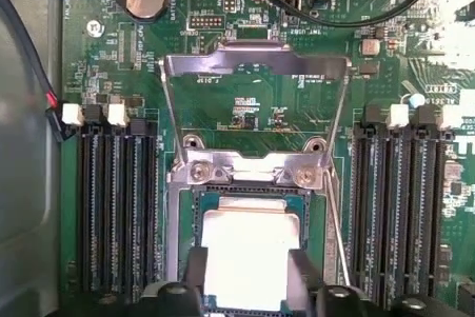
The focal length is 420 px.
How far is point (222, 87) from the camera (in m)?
0.188
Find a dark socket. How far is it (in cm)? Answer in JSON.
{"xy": [197, 218], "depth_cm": 18.7}
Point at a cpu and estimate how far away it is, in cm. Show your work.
Location: (250, 249)
Edge pixels: (247, 310), (252, 198)
Apparent size = sqrt((252 - 247)^2 + (310 - 198)^2) = 112 px
Physical size: about 5.0 cm
Depth = focal length * physical size / apparent size = 420 * 5.0 / 112 = 18.8 cm
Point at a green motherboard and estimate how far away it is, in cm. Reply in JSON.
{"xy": [228, 110], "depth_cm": 18.8}
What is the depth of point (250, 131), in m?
0.187
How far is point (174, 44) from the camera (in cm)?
18.9
